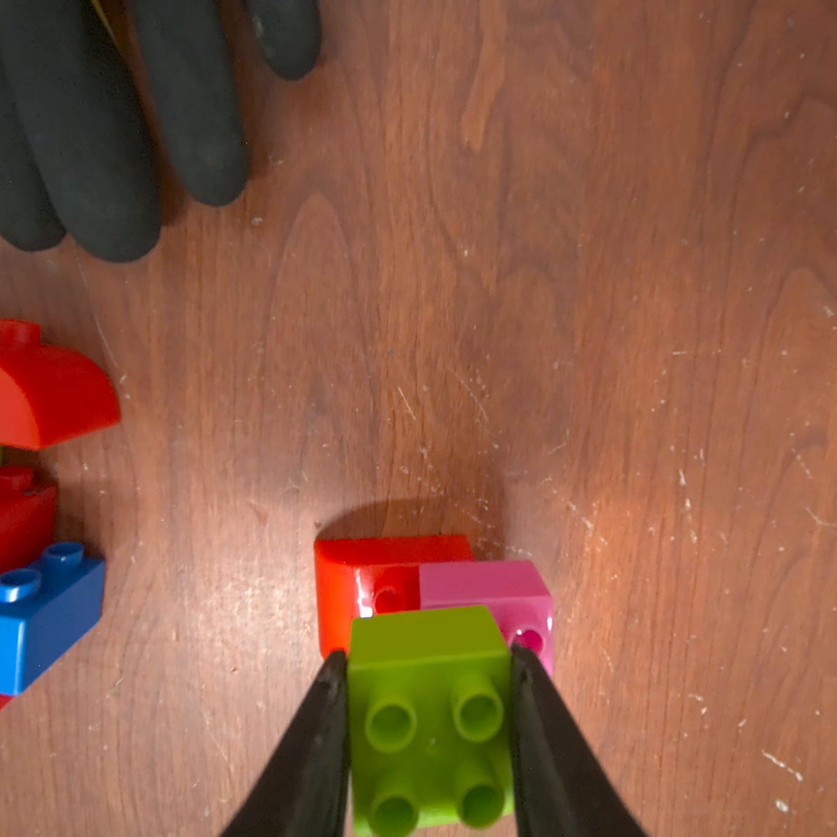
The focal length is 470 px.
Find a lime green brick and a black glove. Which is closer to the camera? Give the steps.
Lime green brick: at (427, 667), depth ≈ 8.4 cm
Black glove: at (33, 65), depth ≈ 10.7 cm
Compare the depths: 8.4 < 10.7
Closer to the camera: lime green brick
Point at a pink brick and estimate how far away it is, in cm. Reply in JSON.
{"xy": [502, 585], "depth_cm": 12.3}
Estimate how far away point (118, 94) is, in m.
0.116
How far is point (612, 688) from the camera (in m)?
0.163
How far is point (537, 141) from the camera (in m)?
0.140
